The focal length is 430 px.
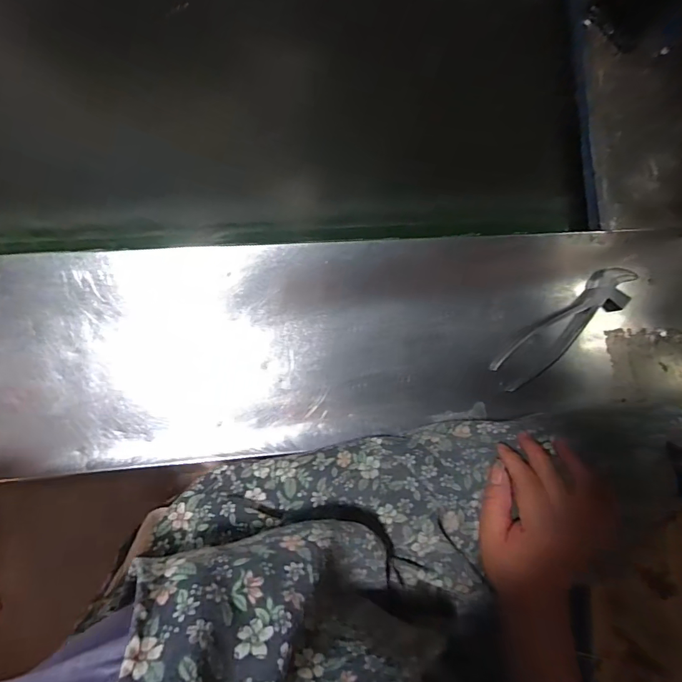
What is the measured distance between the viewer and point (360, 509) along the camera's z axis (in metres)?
0.389

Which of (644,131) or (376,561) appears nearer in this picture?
(376,561)

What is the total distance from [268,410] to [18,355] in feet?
0.832

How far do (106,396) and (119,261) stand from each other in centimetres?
13.8

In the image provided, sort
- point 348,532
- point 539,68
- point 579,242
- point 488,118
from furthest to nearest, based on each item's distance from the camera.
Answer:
point 488,118, point 539,68, point 579,242, point 348,532

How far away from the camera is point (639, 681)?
91.5 cm

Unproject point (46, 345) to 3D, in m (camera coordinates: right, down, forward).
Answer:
(-0.294, 0.005, 0.434)

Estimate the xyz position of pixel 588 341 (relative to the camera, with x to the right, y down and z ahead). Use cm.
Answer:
(29.1, 0.0, 51.1)

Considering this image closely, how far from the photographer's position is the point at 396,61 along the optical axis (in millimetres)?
749

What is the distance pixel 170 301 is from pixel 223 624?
1.073 ft

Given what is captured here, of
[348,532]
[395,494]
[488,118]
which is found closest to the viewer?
[348,532]

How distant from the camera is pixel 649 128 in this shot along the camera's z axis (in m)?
0.519

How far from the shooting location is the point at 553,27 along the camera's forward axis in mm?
583

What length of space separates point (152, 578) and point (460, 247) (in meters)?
0.409

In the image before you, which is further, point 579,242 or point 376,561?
point 579,242

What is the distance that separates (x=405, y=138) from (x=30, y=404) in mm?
687

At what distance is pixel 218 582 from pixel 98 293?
0.320 m

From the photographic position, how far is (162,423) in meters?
0.457

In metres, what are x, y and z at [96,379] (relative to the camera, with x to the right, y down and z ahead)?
(-0.249, 0.039, 0.443)

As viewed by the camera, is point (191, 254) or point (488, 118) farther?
point (488, 118)

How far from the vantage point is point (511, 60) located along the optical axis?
0.631 metres

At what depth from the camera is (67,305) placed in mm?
432

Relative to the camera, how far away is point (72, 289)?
0.431 meters
